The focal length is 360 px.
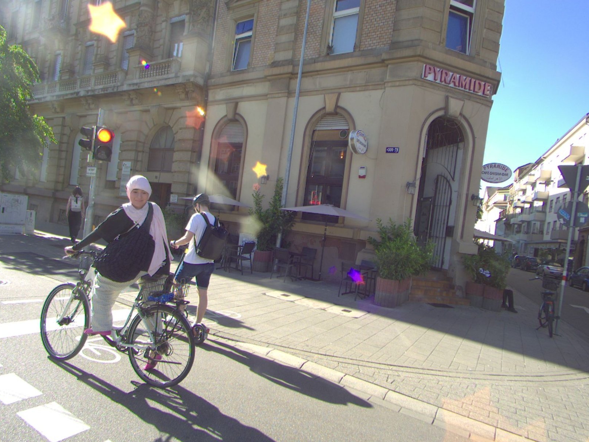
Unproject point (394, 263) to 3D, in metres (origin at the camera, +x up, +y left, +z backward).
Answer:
(-0.92, -2.26, -8.24)

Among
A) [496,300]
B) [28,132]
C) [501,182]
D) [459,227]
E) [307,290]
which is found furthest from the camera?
[28,132]

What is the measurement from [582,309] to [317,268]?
10.2 m

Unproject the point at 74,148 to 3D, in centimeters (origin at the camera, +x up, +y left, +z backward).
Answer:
(372, 1179, -1951)

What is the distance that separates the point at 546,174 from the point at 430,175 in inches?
1840

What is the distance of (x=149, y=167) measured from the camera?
16.1 metres

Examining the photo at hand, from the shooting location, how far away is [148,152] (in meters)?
16.1

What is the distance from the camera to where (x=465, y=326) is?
7.45 m

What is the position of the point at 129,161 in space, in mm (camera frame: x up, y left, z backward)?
(2512, 7319, -16134)

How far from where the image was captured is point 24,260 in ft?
28.5

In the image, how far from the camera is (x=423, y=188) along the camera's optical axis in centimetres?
1208

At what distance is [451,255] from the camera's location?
10532 millimetres

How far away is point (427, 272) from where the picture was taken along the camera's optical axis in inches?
406

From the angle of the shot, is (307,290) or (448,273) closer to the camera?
(307,290)

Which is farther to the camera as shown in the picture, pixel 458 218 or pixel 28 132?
pixel 28 132

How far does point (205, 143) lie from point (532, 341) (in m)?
11.8

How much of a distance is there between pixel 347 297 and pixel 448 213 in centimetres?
434

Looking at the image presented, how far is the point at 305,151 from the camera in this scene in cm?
1158

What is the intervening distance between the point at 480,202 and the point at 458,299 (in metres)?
2.74

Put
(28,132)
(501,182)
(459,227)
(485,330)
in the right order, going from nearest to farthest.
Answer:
(485,330), (459,227), (501,182), (28,132)

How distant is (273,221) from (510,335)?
662cm

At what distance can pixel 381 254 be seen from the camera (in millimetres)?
8841

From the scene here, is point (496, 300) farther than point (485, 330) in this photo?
Yes
